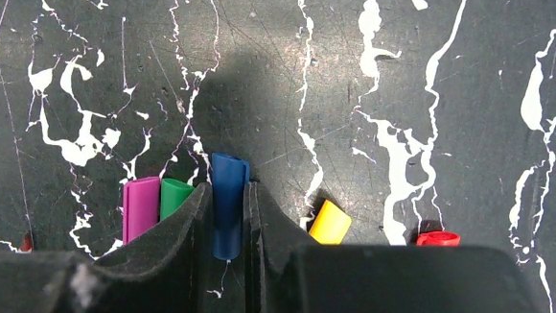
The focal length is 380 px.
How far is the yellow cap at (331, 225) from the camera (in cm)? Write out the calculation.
True span ~ 1.3 cm
Edges: (316, 217), (345, 233)
Apparent span = sqrt((345 - 316)**2 + (233 - 217)**2) = 33 px
Distance = focal length * true span / apparent span = 380 * 1.3 / 33 = 15.0 cm
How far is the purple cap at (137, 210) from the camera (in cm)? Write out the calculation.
True span ~ 1.3 cm
Edges: (123, 210), (158, 210)
Apparent span = 158 - 123 = 35 px
Distance = focal length * true span / apparent span = 380 * 1.3 / 35 = 14.1 cm
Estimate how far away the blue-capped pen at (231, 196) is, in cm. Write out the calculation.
True span ~ 4.1 cm
Edges: (231, 156), (231, 259)
Apparent span = 259 - 156 = 103 px
Distance = focal length * true span / apparent span = 380 * 4.1 / 103 = 15.1 cm
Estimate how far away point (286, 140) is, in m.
0.150
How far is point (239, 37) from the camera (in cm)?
14.3
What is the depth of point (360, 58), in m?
0.145
